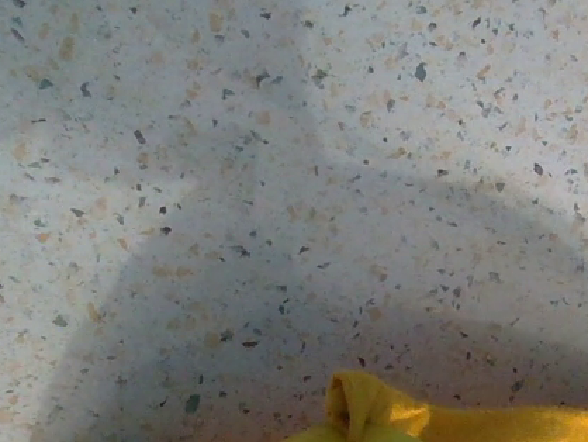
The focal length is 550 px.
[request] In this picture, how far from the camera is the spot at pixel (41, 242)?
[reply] about 13.3 cm
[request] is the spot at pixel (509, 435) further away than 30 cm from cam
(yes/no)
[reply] no
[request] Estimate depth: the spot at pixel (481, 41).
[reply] about 14.7 cm
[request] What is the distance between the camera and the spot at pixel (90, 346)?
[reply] about 13.7 cm
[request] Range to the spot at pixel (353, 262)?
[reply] about 14.6 cm
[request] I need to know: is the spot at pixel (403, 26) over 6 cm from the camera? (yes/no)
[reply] yes
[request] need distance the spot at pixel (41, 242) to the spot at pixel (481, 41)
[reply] about 12.3 cm
